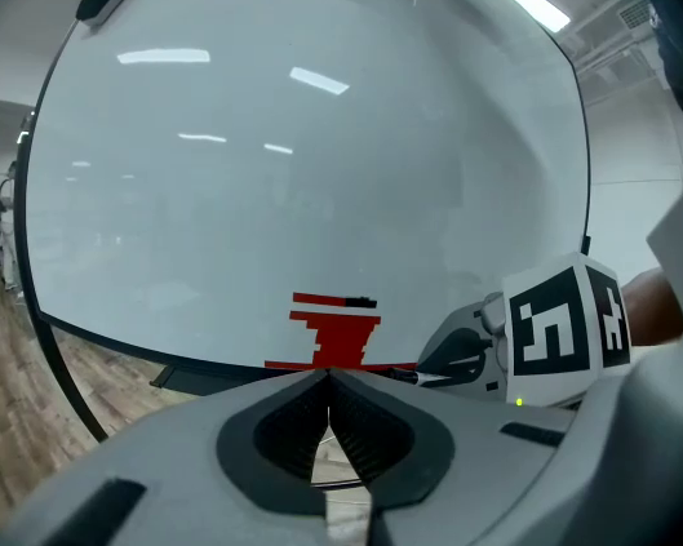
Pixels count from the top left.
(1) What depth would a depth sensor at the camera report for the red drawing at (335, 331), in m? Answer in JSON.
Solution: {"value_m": 0.219}
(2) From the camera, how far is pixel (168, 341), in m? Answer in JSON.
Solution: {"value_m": 0.176}
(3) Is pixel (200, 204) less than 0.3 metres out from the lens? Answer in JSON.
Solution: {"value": true}
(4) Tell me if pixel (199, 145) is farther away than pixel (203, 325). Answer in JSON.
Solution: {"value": false}
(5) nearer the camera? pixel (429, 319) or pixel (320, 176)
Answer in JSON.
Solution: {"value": "pixel (320, 176)"}
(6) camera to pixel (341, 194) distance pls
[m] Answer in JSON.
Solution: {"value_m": 0.181}
